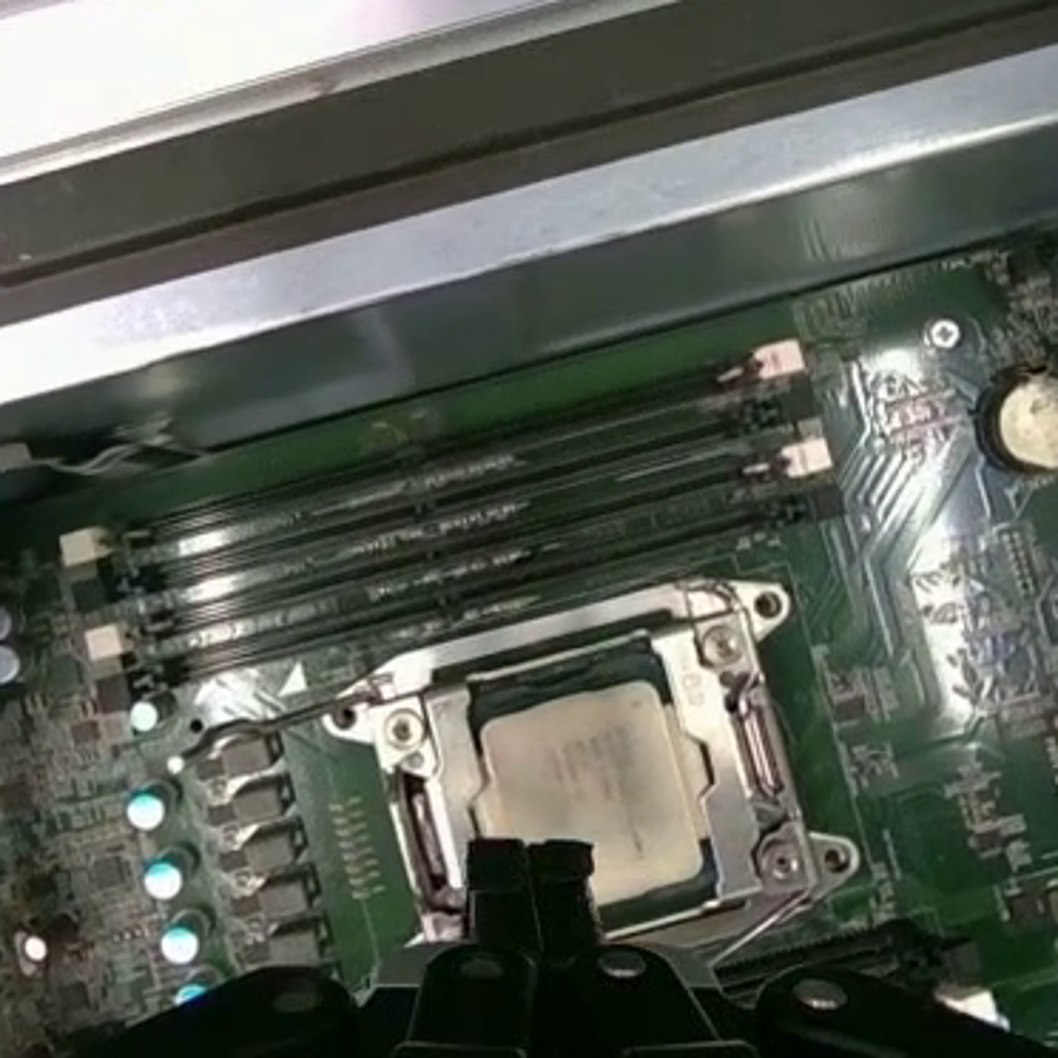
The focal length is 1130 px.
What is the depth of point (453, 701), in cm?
23.5
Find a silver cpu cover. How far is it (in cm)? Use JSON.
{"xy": [610, 726], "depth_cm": 23.4}
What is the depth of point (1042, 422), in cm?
23.7
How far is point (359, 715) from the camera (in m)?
0.243
